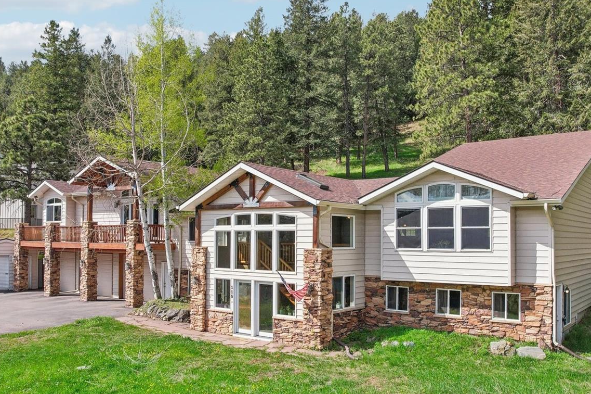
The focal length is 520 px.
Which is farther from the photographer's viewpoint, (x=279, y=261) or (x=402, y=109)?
(x=402, y=109)

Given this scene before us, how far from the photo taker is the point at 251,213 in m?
17.2

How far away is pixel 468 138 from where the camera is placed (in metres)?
27.7

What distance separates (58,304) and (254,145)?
574 inches

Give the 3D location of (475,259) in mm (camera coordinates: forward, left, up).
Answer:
(14733, -5055, -1763)

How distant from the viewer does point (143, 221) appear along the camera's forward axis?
21772mm

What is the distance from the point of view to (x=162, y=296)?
24321 millimetres

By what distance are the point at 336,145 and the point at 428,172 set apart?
21020 mm

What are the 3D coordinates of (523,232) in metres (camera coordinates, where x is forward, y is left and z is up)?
(14.49, -6.31, -0.99)

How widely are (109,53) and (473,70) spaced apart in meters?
35.3

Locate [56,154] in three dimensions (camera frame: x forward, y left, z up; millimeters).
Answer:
(33981, 15579, 2786)

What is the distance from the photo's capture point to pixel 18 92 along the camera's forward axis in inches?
2123

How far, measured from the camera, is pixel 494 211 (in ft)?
47.6

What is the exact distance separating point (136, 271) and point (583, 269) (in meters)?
17.3

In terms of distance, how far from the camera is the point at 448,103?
28.0 meters

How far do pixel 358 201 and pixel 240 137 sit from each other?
55.3 feet

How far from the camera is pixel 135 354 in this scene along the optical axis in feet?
45.6

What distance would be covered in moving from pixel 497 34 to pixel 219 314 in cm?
2106

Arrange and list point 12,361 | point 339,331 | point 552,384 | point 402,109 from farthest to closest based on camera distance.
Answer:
point 402,109 → point 339,331 → point 12,361 → point 552,384

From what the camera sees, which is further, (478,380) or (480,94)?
(480,94)

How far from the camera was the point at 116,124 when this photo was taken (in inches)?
870

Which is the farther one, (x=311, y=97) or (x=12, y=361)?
(x=311, y=97)

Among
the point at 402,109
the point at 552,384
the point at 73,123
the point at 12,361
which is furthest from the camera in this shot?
the point at 402,109
